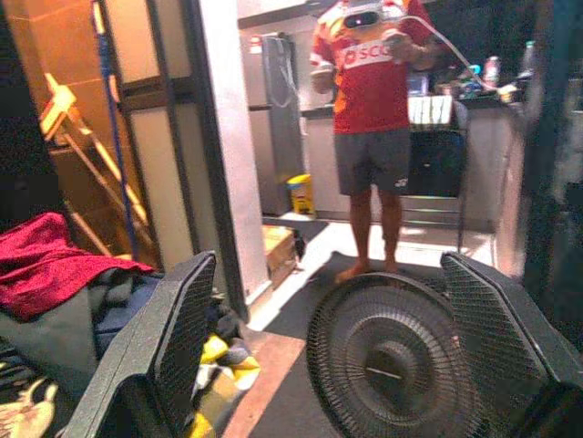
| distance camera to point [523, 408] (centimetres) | 7 |
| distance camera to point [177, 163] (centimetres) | 116 |
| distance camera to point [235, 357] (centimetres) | 51 |
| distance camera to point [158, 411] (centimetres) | 7 |
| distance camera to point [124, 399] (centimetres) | 7 |
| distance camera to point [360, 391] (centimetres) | 64 |
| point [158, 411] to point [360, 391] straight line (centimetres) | 65 |
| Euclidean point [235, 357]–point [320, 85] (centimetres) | 116 |
